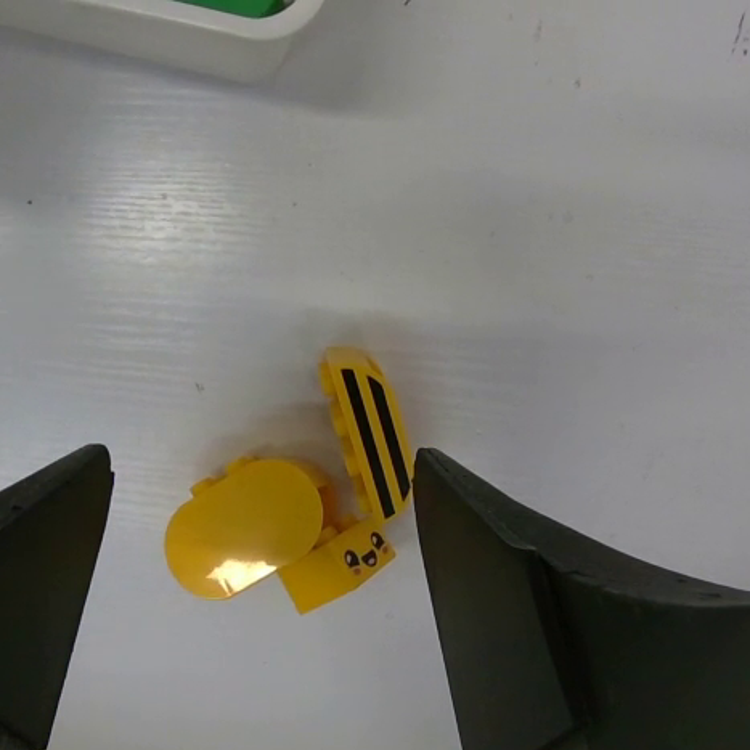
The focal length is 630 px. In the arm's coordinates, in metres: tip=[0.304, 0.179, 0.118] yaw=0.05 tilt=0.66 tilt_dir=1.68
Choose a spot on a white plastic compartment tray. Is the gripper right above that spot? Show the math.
White plastic compartment tray: pixel (249, 47)
Going straight down, the gripper lands at: (283, 374)
Gap right in the picture ≈ -0.003 m
Gap up in the picture ≈ 0.097 m
Picture right, in the arm's axes = (cos(yaw), sin(yaw)) = (cos(0.05), sin(0.05)) = (0.999, 0.050)
Picture up, in the arm's axes = (-sin(yaw), cos(yaw)) = (-0.050, 0.999)
Move = gap right × picture right + gap up × picture up = -0.003 × (0.999, 0.050) + 0.097 × (-0.050, 0.999) = (-0.008, 0.097) m
New position = tip + move = (0.304, 0.179) + (-0.008, 0.097) = (0.296, 0.276) m
Length of the move = √((-0.008)² + 0.097²) = 0.097 m
Lined up (within 0.02 m)? 0.097 ≥ 0.02, so no
